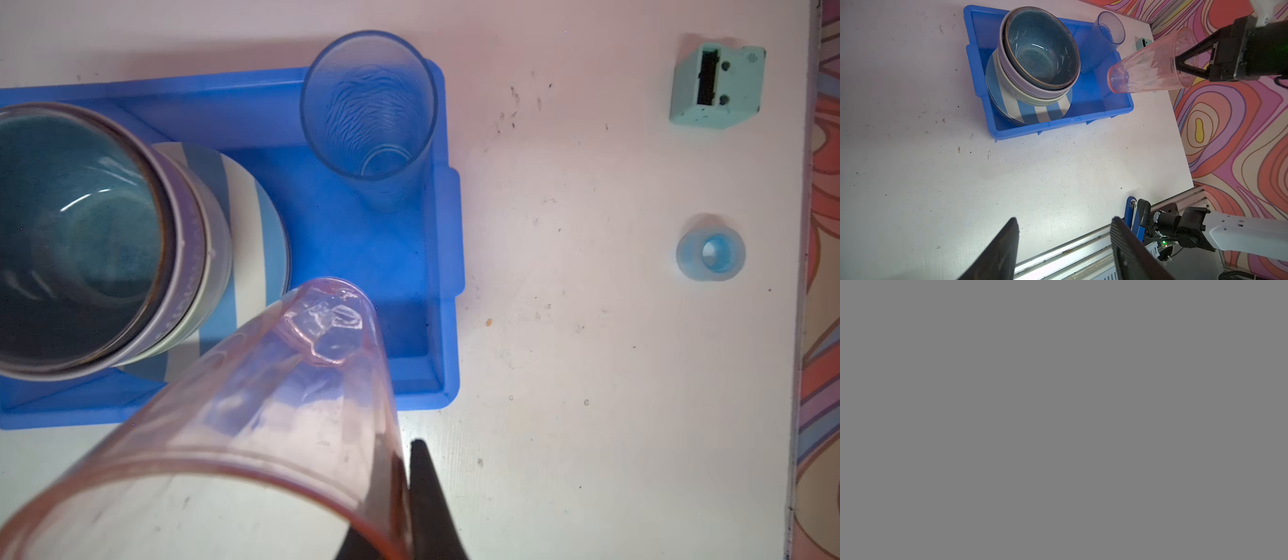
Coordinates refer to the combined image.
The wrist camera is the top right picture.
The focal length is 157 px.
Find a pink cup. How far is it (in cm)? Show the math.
Pixel: (1148, 70)
Opposite edges: (1144, 47), (1167, 90)
Size in the image = sqrt((1167 - 1144)**2 + (90 - 47)**2) = 49 px
Physical size ~ 8.7 cm
Distance = focal length * physical size / size in the image = 157 * 8.7 / 49 = 27.9 cm
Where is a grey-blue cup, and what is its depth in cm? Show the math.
Pixel: (1096, 48)
Opposite edges: (1086, 37), (1113, 52)
Size in the image = sqrt((1113 - 1086)**2 + (52 - 37)**2) = 31 px
Physical size ~ 7.8 cm
Distance = focal length * physical size / size in the image = 157 * 7.8 / 31 = 39.5 cm
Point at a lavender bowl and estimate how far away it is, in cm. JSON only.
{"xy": [1009, 72], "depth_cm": 25.1}
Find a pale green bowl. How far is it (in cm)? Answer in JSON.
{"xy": [1029, 101], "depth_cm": 29.8}
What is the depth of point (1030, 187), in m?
0.36
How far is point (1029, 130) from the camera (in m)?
0.29
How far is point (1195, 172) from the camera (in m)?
0.67
